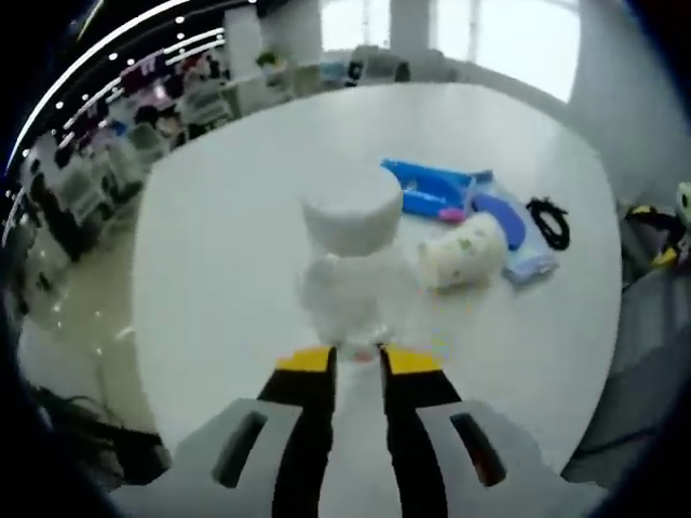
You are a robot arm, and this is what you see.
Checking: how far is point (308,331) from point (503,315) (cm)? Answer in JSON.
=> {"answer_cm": 21.3}
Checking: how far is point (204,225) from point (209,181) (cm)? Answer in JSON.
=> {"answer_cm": 15.1}
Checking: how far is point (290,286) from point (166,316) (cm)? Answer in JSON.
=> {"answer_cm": 18.1}
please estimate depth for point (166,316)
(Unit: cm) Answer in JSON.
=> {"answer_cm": 21.5}
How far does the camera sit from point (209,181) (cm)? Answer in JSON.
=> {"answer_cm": 40.4}
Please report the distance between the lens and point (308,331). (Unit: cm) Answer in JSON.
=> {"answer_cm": 21.4}
